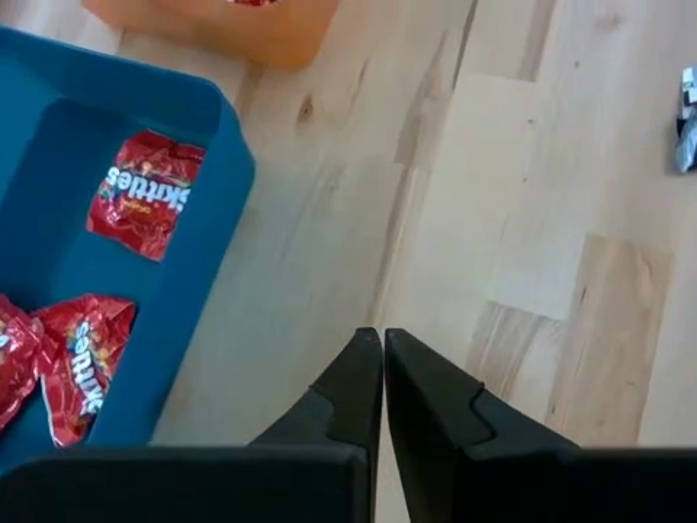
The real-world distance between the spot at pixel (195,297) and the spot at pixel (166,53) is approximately 7in.
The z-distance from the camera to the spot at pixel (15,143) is 12in.
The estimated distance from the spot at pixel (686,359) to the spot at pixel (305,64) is 10in.
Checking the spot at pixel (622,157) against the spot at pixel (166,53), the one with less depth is the spot at pixel (622,157).
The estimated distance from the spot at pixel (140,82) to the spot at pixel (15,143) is 5in.
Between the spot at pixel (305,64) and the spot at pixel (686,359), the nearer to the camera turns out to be the spot at pixel (686,359).
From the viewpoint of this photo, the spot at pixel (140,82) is 10in away.
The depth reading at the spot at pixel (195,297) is 10in.
